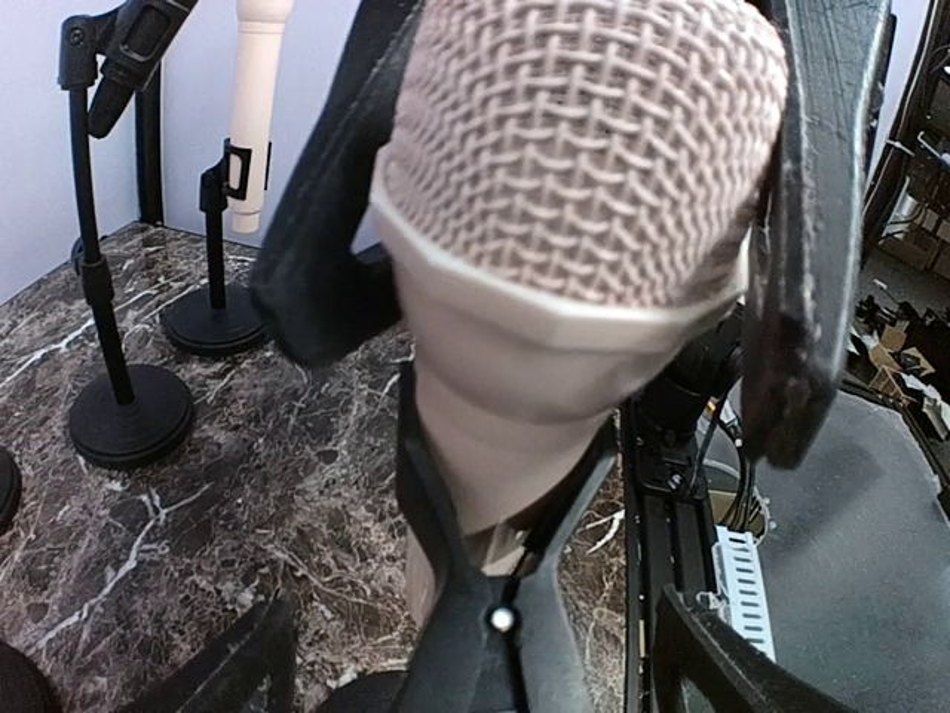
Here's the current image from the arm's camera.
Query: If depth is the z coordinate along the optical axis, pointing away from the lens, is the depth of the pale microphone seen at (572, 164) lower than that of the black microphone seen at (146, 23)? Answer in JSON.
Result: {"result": "yes"}
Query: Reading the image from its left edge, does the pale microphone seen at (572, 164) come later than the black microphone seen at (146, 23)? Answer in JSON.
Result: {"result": "yes"}
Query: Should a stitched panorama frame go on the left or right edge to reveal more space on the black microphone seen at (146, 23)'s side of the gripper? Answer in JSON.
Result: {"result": "left"}
